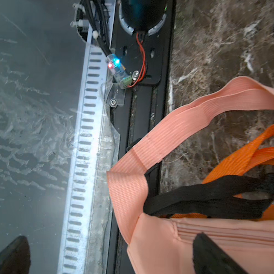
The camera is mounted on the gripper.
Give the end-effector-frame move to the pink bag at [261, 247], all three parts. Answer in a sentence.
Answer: Head 6.0 inches to the right, 3.4 inches down and 2.4 inches forward.
